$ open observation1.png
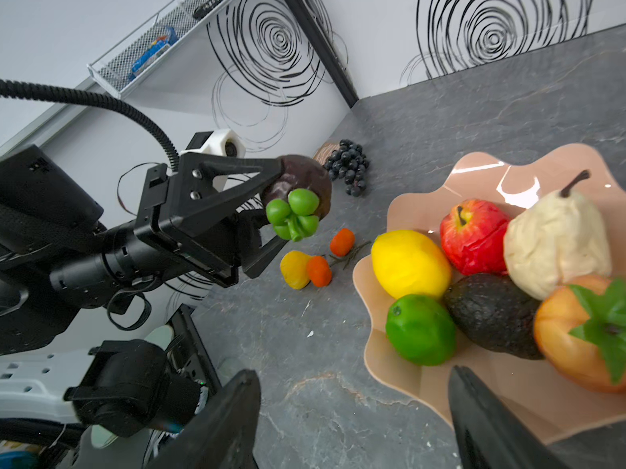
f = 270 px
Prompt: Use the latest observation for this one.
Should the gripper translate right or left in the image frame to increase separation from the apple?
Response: Left.

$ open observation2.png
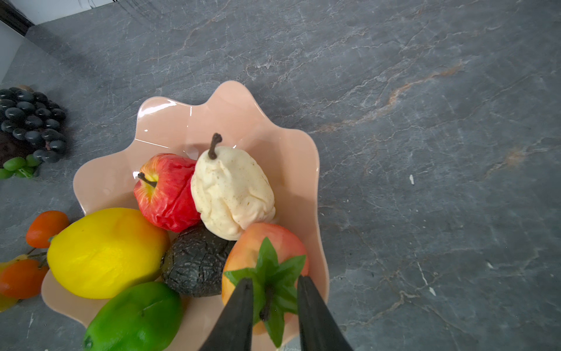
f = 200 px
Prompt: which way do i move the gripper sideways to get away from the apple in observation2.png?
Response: Right.

